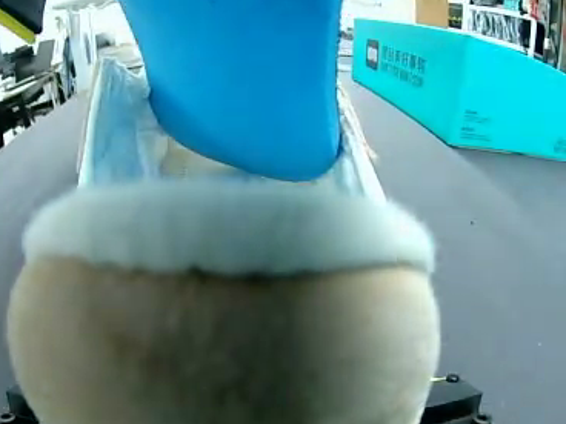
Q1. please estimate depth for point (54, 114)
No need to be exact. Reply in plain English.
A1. The distance between the camera and point (54, 114) comes out to 53 cm.

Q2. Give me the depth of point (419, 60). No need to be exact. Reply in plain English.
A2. The camera sees point (419, 60) at a depth of 38 cm.

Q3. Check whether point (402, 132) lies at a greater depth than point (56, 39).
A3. No.

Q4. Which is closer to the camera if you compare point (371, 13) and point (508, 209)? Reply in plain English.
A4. Comparing how far point (371, 13) and point (508, 209) are from the camera, the nearer is point (508, 209).

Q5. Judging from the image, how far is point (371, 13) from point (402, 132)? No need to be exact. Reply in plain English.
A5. The segment joining point (371, 13) and point (402, 132) has a length of 399 cm.

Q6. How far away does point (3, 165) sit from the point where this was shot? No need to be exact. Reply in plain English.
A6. Relative to the camera, point (3, 165) sits at a depth of 33 cm.

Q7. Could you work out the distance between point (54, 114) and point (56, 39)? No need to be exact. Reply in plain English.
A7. In the real scene, point (54, 114) and point (56, 39) are separated by 168 cm, point to point.

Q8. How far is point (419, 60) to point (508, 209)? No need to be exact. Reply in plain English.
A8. Measured in 3D, the distance from point (419, 60) to point (508, 209) is 25 cm.

